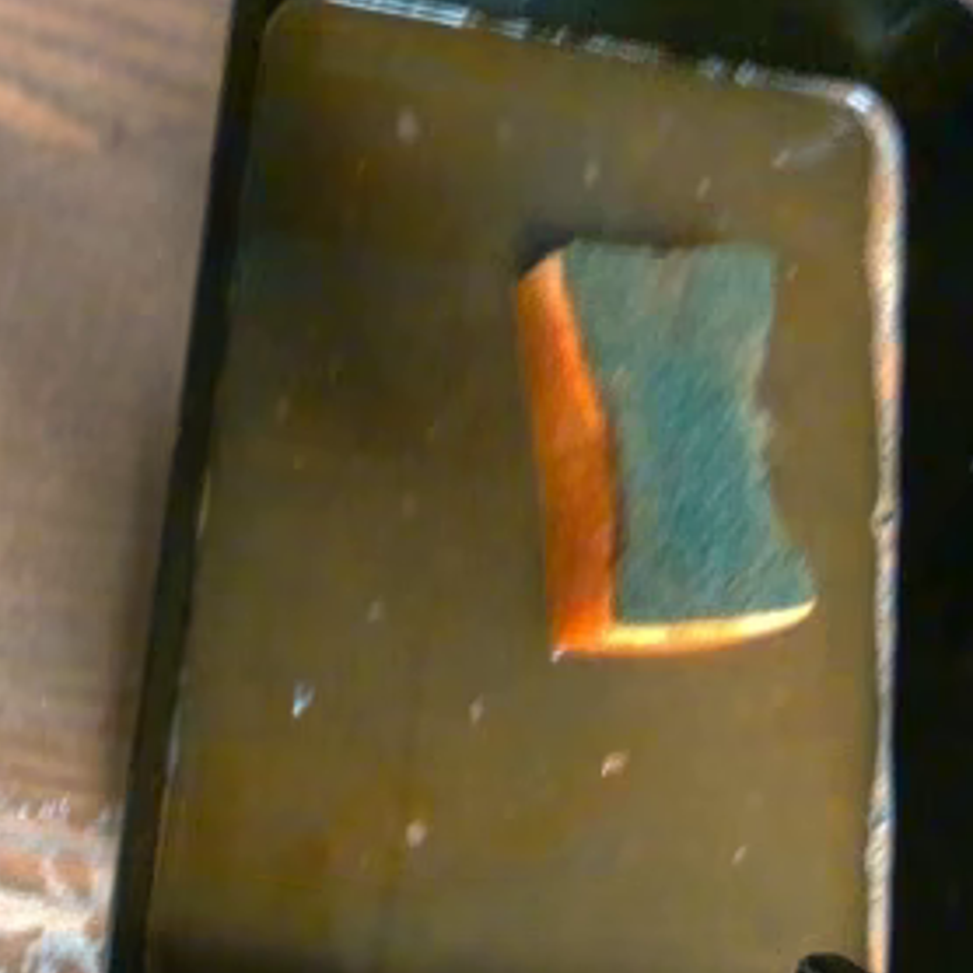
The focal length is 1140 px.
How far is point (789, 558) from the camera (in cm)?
24.7
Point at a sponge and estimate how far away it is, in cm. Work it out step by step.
Pixel: (645, 323)
Edge pixels: (644, 250), (686, 650)
Apparent size = √((686 - 644)² + (650 - 250)²) = 402 px
True size ≈ 9.1 cm
Distance from the camera = focal length × true size / apparent size = 1140 × 9.1 / 402 = 25.8 cm
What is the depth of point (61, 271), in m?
0.27
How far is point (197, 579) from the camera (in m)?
0.26
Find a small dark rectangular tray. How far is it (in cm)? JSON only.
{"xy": [876, 33], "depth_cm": 28.0}
